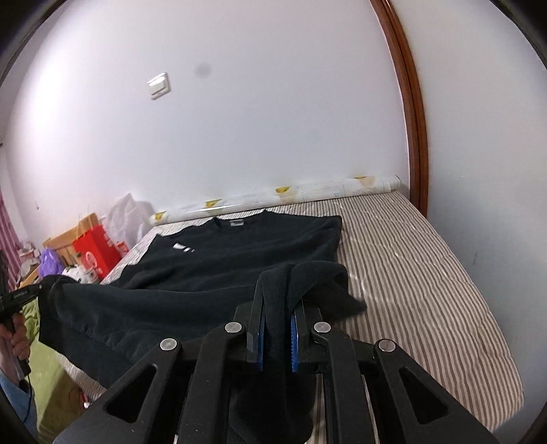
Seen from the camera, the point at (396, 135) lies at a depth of 0.537 m.
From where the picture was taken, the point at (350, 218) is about 0.501 m away.
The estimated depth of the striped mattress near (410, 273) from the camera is 0.302 m.
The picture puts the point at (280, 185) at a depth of 0.676 m.
